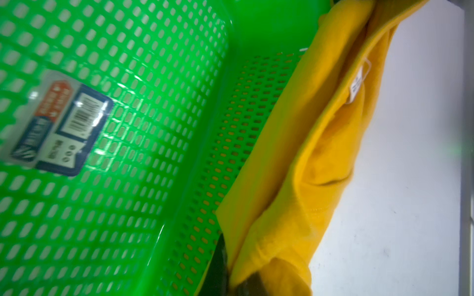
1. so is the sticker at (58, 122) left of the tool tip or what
yes
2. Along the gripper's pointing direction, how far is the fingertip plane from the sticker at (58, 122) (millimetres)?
39 mm
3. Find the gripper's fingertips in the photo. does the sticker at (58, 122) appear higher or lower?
higher
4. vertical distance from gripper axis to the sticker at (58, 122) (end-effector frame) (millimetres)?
up 53 mm
